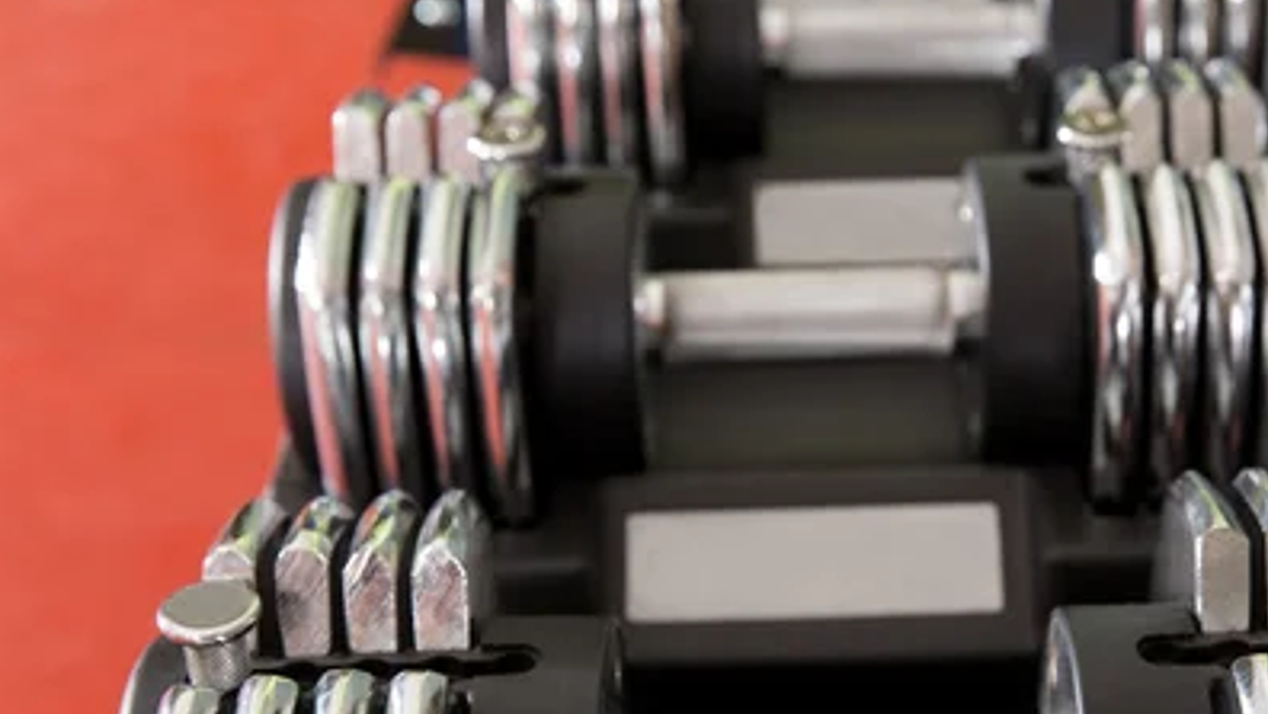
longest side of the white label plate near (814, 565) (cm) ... 12.9
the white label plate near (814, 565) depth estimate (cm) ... 102.9
